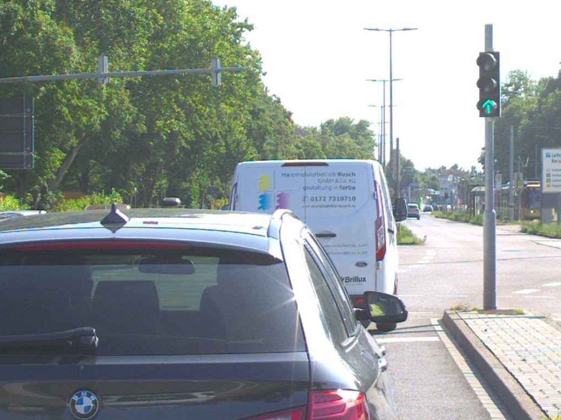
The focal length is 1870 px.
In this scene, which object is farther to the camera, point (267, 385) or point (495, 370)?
point (495, 370)

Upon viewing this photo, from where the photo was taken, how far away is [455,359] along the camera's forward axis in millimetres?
17557

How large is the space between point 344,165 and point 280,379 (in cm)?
1524

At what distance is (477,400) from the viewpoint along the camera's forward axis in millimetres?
14029

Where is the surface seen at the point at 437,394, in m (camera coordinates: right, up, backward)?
(1.23, -1.42, -14.49)

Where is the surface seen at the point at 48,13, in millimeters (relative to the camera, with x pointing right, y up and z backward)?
(-7448, 6267, -60447)

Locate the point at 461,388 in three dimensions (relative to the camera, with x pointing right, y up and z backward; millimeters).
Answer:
(1448, -1415, -14888)

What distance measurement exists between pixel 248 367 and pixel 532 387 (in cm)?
884

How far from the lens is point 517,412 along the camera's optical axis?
43.4 feet

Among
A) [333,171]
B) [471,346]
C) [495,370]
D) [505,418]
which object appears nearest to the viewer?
[505,418]

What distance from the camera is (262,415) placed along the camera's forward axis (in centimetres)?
532

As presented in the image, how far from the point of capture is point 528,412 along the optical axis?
12.9m

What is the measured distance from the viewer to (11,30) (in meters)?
59.0

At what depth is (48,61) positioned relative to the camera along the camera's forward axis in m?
59.1

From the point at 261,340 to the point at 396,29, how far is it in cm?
7331

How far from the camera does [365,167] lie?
67.4 ft

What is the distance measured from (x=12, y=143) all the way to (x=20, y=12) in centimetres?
761

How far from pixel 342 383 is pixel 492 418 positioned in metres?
7.74

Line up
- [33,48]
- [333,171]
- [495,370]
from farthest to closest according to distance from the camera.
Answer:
[33,48], [333,171], [495,370]

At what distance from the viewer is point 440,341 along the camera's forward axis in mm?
19696

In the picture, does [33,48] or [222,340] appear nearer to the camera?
[222,340]

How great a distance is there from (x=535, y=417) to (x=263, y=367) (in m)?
7.14

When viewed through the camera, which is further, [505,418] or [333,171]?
[333,171]
